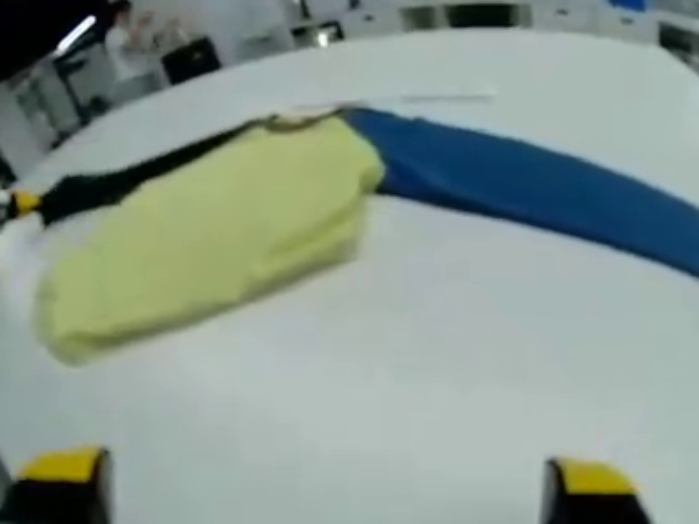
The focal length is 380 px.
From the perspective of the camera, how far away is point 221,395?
0.20 m

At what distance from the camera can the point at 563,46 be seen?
630mm

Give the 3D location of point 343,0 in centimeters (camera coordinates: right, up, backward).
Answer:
(-0.8, 172.3, -209.6)

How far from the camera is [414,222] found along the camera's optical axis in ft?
0.90

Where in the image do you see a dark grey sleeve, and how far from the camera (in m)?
(128, 184), 0.482 m

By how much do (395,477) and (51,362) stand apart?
292 mm

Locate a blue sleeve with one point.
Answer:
(548, 190)

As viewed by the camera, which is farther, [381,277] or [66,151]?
[66,151]

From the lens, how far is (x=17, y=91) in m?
3.76

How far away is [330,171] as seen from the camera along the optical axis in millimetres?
345

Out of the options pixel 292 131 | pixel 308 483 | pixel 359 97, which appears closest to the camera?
pixel 308 483

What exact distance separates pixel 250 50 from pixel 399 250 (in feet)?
9.95

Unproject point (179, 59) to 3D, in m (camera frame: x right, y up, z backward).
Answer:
(-1.224, 1.531, -2.348)

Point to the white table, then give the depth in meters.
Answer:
(448, 357), 0.184 meters

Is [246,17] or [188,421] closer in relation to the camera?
[188,421]

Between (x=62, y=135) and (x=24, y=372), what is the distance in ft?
21.14

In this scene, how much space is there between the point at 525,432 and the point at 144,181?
52.4 centimetres

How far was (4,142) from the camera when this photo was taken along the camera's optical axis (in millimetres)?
3823

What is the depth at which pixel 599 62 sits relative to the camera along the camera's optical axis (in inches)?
20.56

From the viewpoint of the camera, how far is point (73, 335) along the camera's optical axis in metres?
0.24
